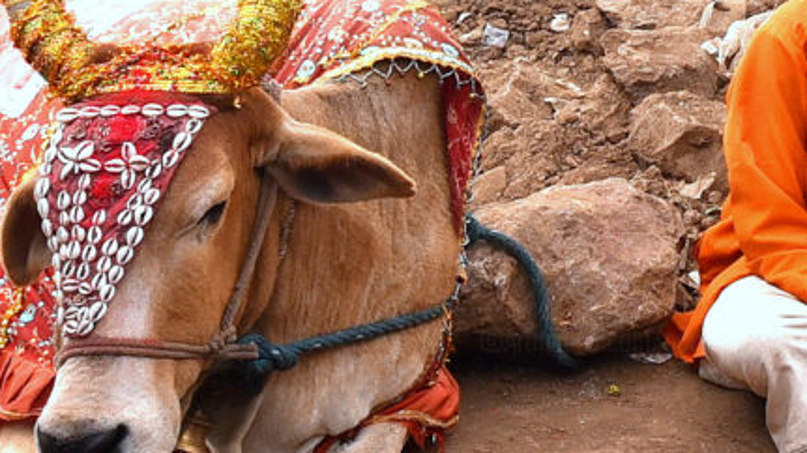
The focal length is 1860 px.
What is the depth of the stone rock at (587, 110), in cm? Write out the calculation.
Edges: (557, 122), (613, 80)
True size ≈ 27.6 cm
Apparent size = √((613 - 557)² + (122 - 80)²) = 70 px
Depth = focal length · true size / apparent size = 1860 · 27.6 / 70 = 733.4 cm
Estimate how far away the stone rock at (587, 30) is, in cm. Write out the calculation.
Edges: (584, 9), (584, 53)
True size ≈ 18.9 cm
Apparent size = 53 - 9 = 44 px
Depth = focal length · true size / apparent size = 1860 · 18.9 / 44 = 799.0 cm
